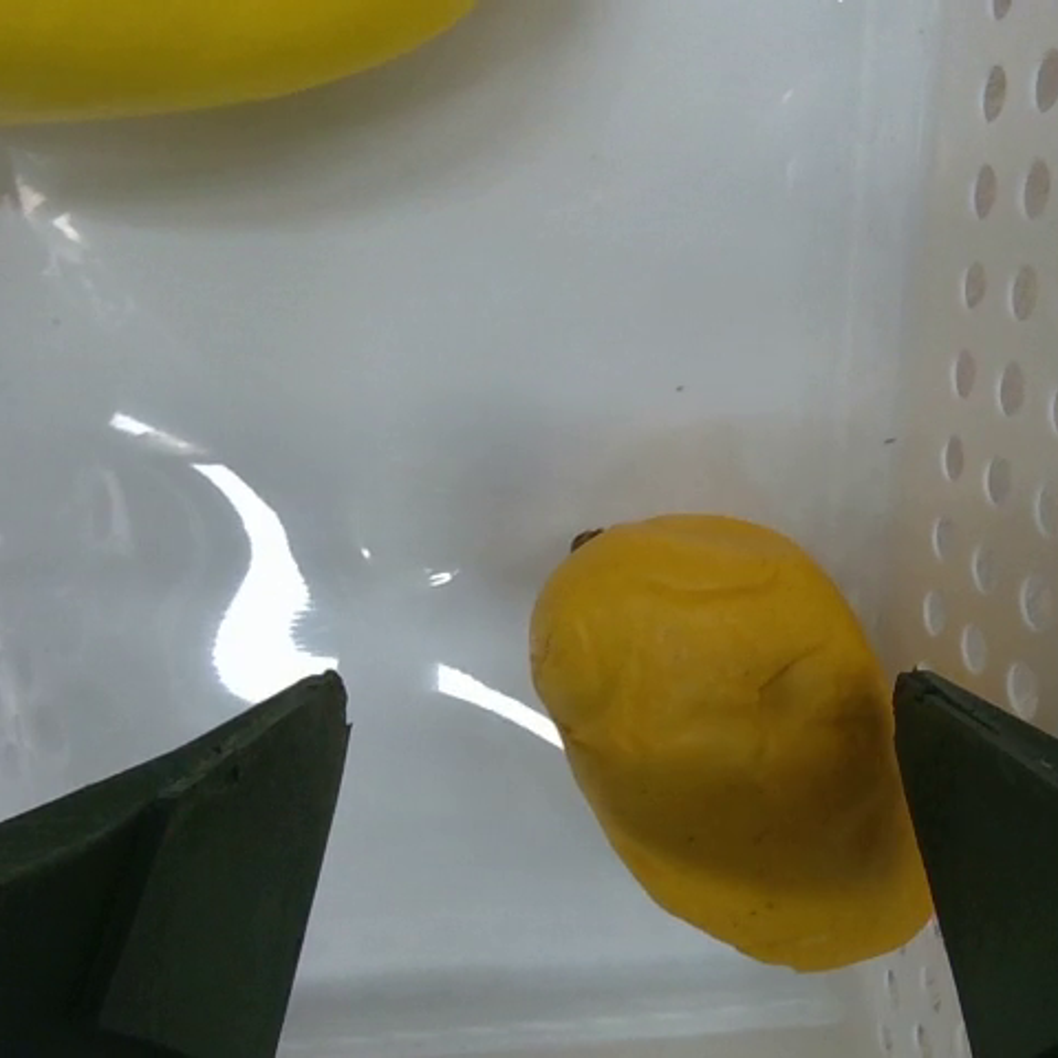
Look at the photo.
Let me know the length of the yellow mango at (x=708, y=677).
3.2 inches
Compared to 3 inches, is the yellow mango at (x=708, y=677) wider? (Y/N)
N
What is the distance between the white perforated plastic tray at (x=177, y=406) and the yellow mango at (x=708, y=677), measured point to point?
4.3 inches
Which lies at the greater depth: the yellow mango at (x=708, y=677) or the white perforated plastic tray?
the white perforated plastic tray
